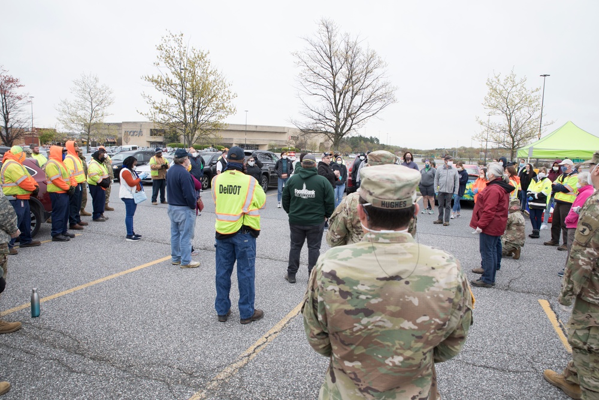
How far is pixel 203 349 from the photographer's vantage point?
11.5 ft

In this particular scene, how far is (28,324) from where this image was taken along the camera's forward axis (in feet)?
12.9

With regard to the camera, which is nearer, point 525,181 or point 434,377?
point 434,377

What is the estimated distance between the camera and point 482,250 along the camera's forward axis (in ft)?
17.5

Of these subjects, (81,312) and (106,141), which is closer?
(81,312)

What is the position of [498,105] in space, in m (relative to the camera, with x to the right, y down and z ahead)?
(14.09, -6.65, 25.14)

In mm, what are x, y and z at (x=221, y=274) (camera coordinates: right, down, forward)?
(-875, 838, 4008)

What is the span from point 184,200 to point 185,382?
3.33 metres

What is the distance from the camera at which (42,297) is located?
182 inches

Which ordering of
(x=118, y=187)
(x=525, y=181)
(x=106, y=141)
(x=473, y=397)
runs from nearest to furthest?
(x=473, y=397) → (x=525, y=181) → (x=118, y=187) → (x=106, y=141)

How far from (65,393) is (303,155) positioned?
442 cm

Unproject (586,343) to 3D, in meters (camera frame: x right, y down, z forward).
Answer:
(2.18, 1.10, 2.71)

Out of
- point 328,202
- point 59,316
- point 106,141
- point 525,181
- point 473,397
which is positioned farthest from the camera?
point 106,141

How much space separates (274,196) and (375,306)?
13.7 metres

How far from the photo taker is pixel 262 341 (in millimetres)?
3678

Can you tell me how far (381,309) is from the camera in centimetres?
143

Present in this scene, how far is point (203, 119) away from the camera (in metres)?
26.2

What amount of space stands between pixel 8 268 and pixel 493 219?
7471 mm

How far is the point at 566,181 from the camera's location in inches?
289

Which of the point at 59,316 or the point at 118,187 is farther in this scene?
the point at 118,187

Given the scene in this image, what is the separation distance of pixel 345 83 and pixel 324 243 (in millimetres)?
19446

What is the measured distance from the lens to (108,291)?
4883 mm

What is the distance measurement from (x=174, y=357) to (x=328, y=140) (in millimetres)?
25949
